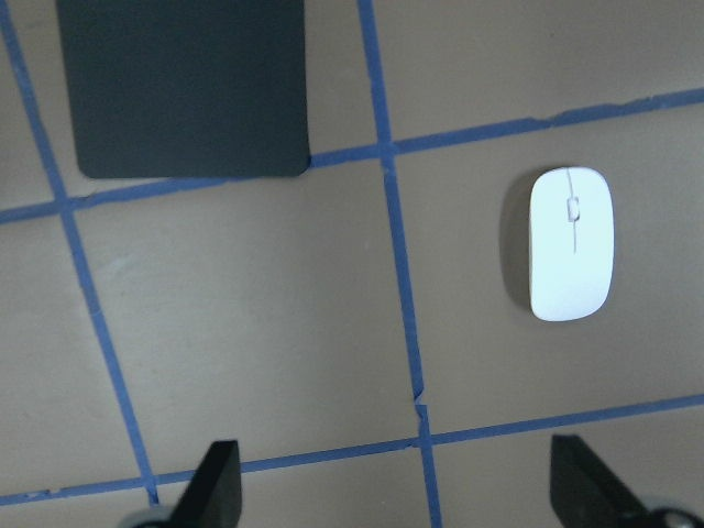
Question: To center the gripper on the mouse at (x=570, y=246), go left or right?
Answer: Should be right.

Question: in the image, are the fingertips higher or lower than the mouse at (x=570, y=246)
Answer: The fingertips are lower in the image.

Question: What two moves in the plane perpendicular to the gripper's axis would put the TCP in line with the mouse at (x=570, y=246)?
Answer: Move 138 mm to the right and 47 mm up.

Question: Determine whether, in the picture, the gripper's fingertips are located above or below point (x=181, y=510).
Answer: The gripper's fingertips appear above point (x=181, y=510) in the picture.

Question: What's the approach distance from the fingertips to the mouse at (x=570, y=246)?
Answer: 203 mm from the fingertips.

